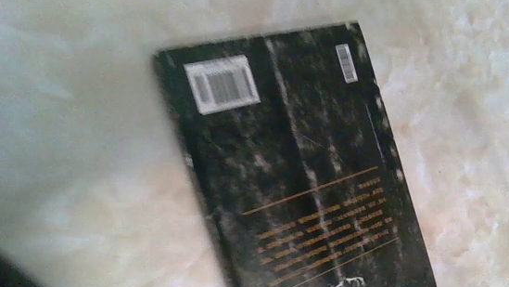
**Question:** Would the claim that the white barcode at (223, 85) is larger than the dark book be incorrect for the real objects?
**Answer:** yes

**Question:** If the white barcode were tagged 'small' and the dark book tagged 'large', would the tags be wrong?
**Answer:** no

